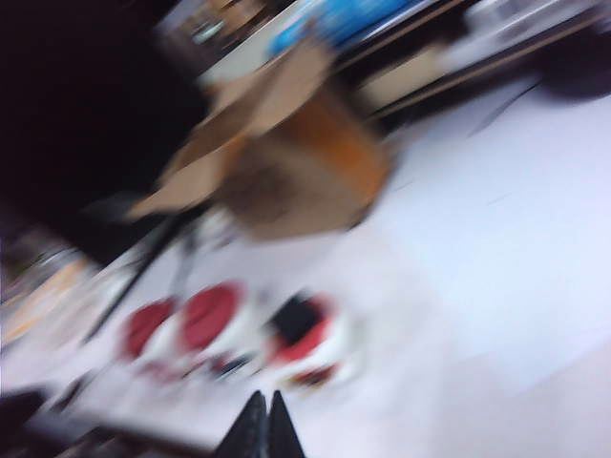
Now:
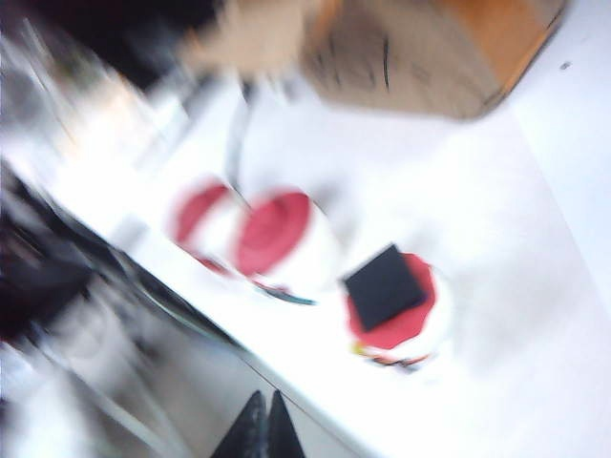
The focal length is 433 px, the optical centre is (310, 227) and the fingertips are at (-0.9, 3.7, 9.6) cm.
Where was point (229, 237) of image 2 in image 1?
[176, 331]
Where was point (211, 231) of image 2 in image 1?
[161, 337]
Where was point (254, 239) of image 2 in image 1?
[197, 316]
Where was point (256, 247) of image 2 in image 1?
[199, 319]
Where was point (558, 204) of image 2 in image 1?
[411, 262]
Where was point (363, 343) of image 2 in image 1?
[290, 361]
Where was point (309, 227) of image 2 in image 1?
[241, 300]
